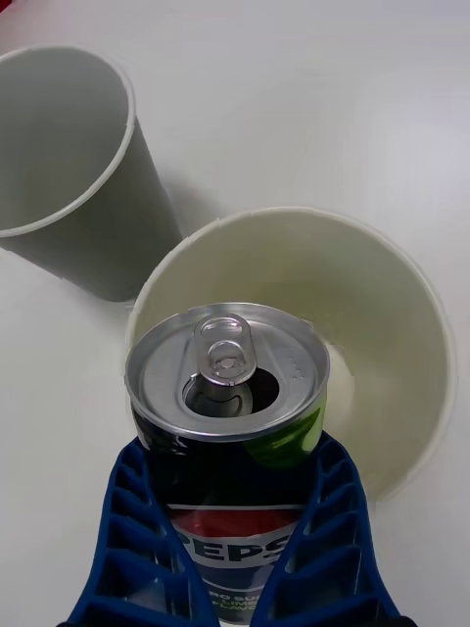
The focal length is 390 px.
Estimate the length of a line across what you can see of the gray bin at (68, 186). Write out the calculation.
Real size ≈ 25.4 cm
Edge pixels: (90, 53), (90, 292)
Size in pixels = 292 − 53 = 239 px
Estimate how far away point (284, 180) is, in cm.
54.2
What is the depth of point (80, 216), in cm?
31.5
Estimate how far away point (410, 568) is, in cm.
38.7
